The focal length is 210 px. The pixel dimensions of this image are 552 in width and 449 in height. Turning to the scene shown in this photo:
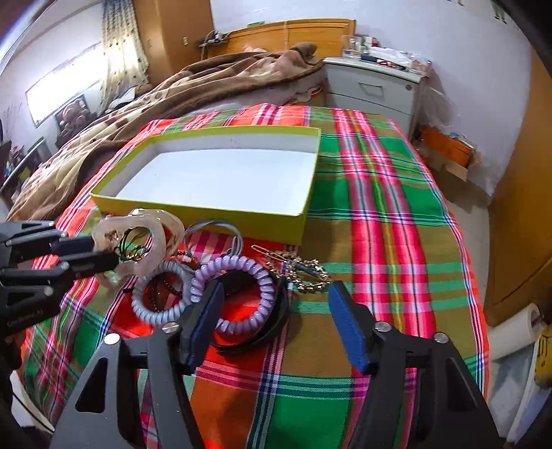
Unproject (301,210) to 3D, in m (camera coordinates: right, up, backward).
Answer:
(0.018, 0.014, -0.142)

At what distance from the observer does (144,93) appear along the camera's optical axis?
1666 mm

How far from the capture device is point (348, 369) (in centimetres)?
10.3

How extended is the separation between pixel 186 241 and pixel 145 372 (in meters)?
0.116

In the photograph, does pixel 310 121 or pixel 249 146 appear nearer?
pixel 249 146

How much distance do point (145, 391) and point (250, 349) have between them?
0.086m

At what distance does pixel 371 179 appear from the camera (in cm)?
21.0

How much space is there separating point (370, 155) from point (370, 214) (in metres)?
0.107

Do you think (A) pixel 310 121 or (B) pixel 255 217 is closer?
(B) pixel 255 217

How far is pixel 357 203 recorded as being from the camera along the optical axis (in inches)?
7.49

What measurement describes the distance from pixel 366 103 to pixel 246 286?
2.882ft

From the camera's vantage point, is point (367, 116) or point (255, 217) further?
point (367, 116)

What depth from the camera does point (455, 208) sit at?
2.676ft

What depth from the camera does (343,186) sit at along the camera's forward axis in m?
0.207

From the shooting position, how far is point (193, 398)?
0.096 m

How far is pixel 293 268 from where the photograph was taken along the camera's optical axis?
154 millimetres

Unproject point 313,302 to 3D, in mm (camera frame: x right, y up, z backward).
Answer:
(26, -48, -138)

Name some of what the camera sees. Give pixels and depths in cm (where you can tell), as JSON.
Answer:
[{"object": "brown blanket", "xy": [173, 90], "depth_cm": 85.1}, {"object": "gold clip", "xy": [297, 269], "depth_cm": 15.4}, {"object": "grey nightstand", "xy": [373, 86], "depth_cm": 62.1}, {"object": "box", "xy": [304, 207], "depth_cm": 14.5}, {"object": "plaid cloth", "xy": [380, 214], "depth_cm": 18.0}, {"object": "purple spiral hair tie", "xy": [235, 290]}]
